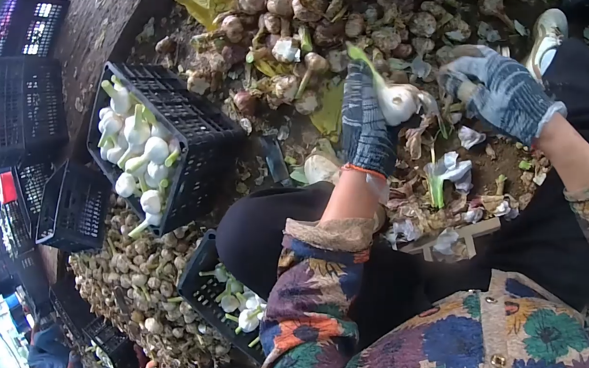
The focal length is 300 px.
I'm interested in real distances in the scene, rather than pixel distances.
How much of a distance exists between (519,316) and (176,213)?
2.483 feet

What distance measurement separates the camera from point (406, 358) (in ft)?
0.714

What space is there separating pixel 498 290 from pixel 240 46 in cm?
73.4

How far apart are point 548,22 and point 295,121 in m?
0.678

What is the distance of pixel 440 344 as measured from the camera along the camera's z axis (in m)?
0.213

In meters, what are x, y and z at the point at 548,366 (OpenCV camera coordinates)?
(0.194, 0.148, 0.133)

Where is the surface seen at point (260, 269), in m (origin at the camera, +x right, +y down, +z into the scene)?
(-0.045, 0.110, 0.372)

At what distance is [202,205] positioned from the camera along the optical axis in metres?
0.859

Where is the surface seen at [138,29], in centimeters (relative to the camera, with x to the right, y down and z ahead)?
(-59.7, -56.2, 87.5)

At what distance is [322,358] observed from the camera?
25.2 cm

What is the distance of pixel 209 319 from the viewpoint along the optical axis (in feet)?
2.406

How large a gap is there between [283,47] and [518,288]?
0.617 metres

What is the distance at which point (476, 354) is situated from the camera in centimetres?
18.7

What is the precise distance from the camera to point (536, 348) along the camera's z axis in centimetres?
15.7

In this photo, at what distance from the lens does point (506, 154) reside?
1.850ft

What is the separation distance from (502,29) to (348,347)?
2.387 ft

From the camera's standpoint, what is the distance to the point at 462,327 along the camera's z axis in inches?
8.79
